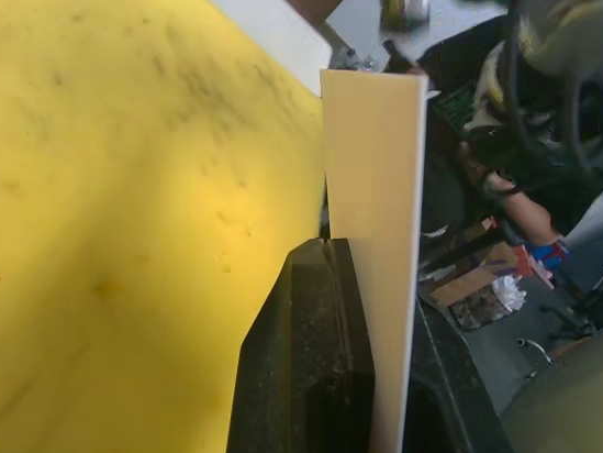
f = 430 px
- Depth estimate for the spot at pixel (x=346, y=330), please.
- 65 mm
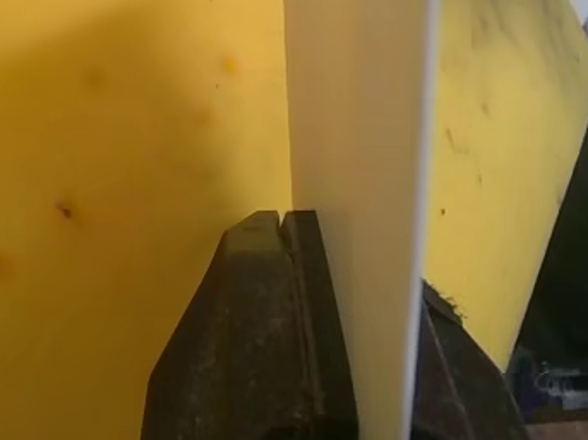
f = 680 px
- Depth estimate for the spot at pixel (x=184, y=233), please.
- 114 mm
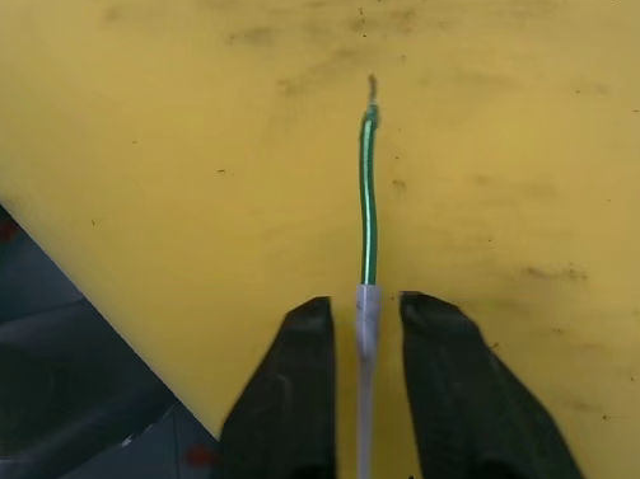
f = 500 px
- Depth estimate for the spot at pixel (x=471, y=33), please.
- 130 mm
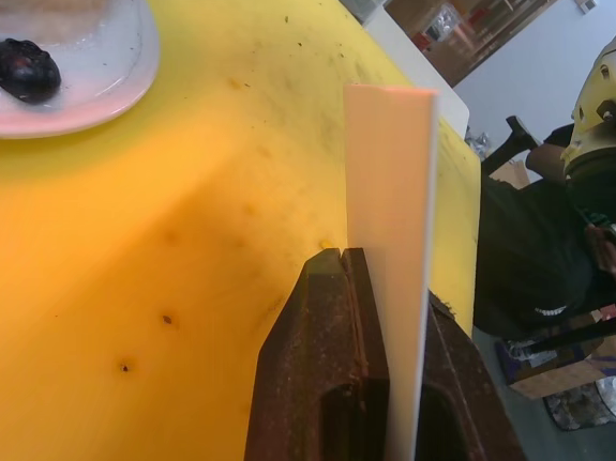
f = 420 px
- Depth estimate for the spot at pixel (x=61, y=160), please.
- 109 mm
